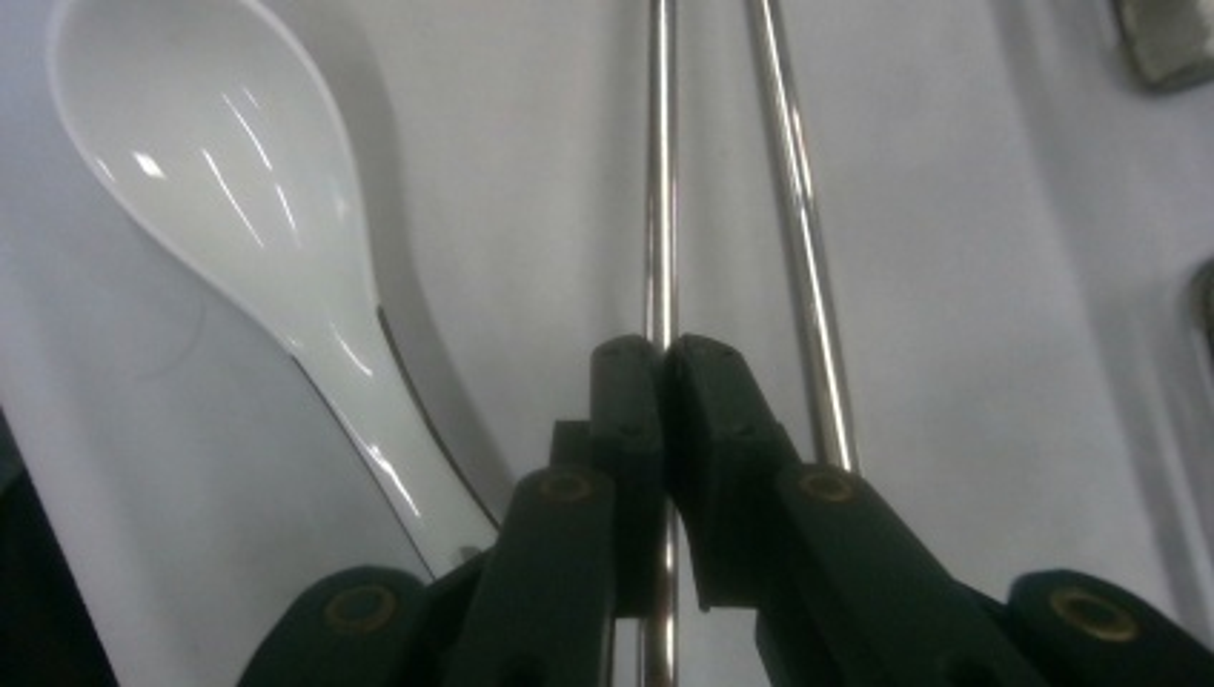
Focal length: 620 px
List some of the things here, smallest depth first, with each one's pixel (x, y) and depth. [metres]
- white ceramic spoon: [213, 127], 0.109 m
- metal object: [831, 407], 0.136 m

